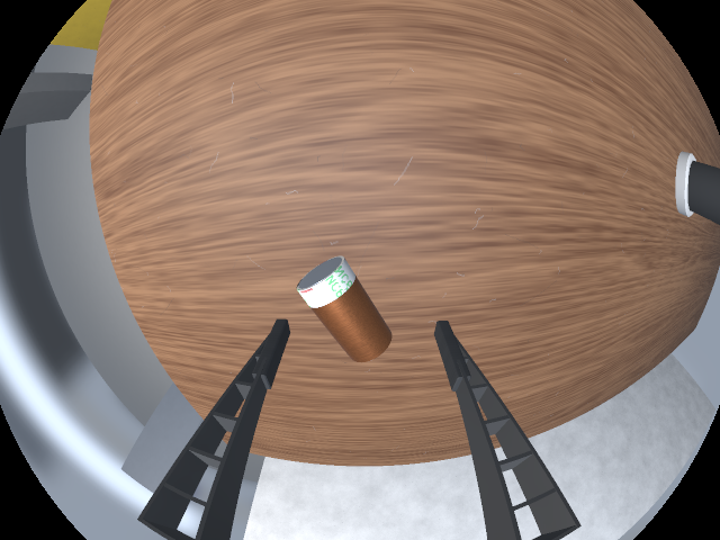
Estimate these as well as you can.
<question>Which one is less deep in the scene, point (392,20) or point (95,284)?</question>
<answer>Point (392,20).</answer>
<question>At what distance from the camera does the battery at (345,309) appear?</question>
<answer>Around 5.0in.</answer>
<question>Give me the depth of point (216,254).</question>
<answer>Around 5.9in.</answer>
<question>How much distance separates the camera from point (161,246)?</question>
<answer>Around 5.9in.</answer>
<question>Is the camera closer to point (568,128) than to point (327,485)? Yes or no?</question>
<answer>Yes.</answer>
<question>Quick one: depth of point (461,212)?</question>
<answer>Around 5.3in.</answer>
